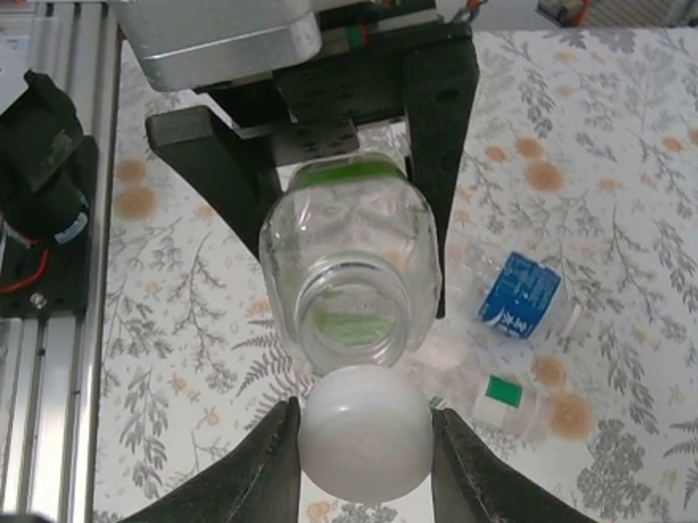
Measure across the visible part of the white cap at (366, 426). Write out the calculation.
Physical span ≈ 3.3 cm
Opposite edges: (366, 366), (366, 504)
Span in the image = 504 − 366 = 138 px
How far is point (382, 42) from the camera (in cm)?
18.3
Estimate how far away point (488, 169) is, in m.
0.644
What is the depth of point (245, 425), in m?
0.497
